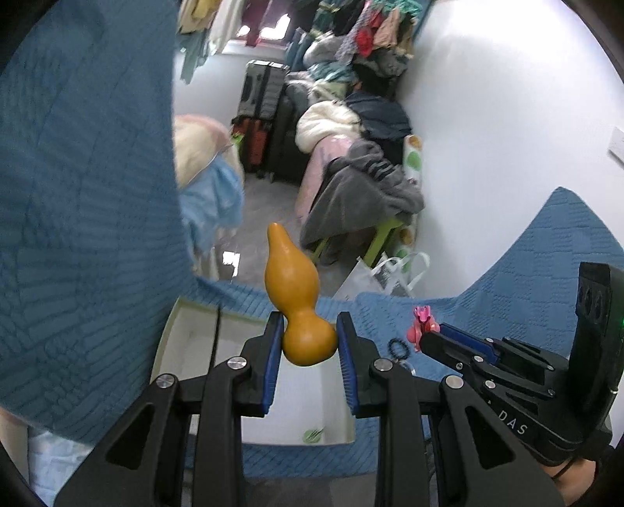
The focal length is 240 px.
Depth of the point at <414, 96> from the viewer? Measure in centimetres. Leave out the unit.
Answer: 109.4
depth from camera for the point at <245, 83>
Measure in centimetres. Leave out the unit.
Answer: 118.9
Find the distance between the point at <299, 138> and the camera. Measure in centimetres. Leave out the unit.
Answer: 125.5
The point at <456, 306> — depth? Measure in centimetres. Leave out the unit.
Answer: 60.2
